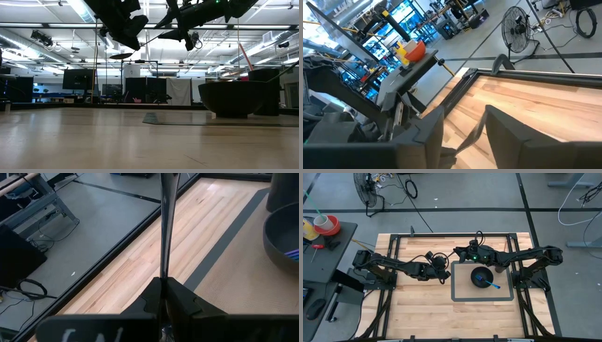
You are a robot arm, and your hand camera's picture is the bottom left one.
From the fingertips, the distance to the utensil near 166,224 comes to 45 millimeters.
